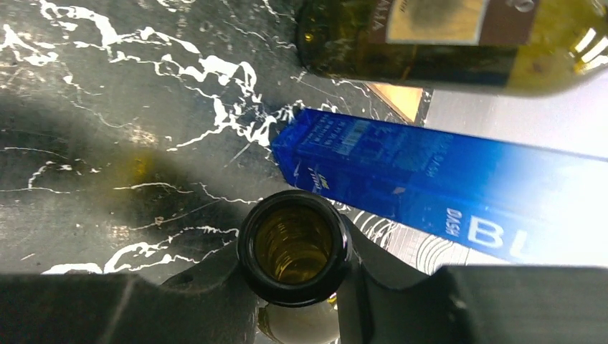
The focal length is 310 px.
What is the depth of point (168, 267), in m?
0.23
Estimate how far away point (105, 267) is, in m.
0.19
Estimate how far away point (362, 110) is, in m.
0.41
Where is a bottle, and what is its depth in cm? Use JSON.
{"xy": [512, 46], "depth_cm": 18.0}
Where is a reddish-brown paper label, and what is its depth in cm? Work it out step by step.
Position in the image: (410, 21)
Opposite edges: (371, 22), (533, 22)
Size in the image = 533 - 371 = 162 px
Real size: about 9.8 cm
Distance = focal length * real size / size in the image = 310 * 9.8 / 162 = 18.8 cm
